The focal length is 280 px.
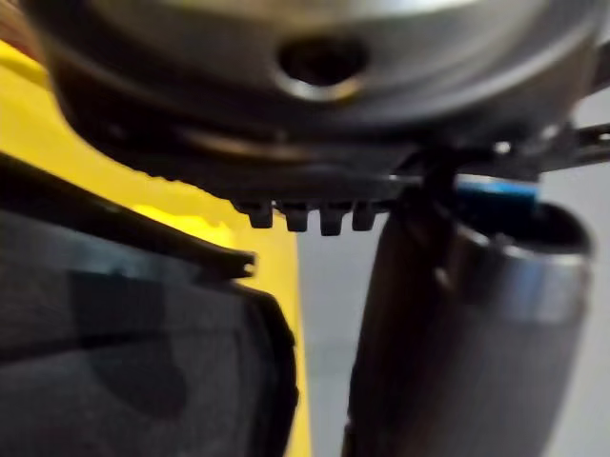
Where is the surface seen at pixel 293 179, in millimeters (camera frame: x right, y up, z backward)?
(-5, 14, -61)

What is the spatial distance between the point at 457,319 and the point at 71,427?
12.7 centimetres

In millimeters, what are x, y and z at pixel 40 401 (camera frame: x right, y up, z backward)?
(-87, -49, -88)

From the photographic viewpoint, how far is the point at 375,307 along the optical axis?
6.4 centimetres

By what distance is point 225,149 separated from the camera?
0.177 ft

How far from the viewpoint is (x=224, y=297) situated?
0.639 feet

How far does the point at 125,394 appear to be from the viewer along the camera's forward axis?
115 millimetres

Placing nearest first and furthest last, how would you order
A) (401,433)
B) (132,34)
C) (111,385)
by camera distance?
(132,34) < (401,433) < (111,385)

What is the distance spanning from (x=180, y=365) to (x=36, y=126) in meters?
0.119

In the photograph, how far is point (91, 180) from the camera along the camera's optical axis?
0.125m

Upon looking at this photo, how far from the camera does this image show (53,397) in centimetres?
9.1

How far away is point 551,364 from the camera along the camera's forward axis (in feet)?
0.155

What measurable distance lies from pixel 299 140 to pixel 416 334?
41mm

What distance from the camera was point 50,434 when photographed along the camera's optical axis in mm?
89

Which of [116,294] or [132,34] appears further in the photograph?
[116,294]

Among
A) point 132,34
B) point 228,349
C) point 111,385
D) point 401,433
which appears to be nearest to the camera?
point 132,34

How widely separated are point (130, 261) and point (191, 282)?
42 millimetres

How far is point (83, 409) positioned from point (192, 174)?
0.323 feet

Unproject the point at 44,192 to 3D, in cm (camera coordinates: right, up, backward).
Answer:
(-9.8, 1.9, -10.1)

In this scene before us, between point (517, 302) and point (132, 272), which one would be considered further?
point (132, 272)

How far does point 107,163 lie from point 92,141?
0.092 metres

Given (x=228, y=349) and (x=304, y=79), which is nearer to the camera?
(x=304, y=79)

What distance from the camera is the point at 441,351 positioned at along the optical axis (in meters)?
0.050
